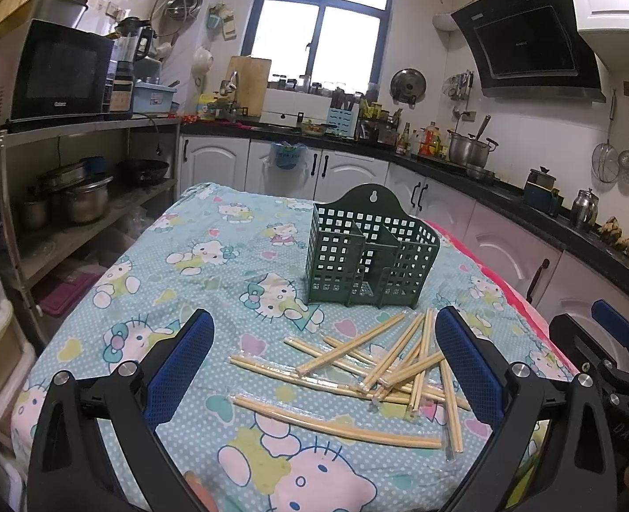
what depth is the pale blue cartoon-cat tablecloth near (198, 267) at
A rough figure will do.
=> Estimated at 16 inches.
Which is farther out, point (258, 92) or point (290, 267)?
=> The more distant is point (258, 92).
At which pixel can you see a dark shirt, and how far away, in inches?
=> I don't see the dark shirt anywhere in the frame.
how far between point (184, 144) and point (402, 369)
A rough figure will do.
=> Approximately 61 inches.
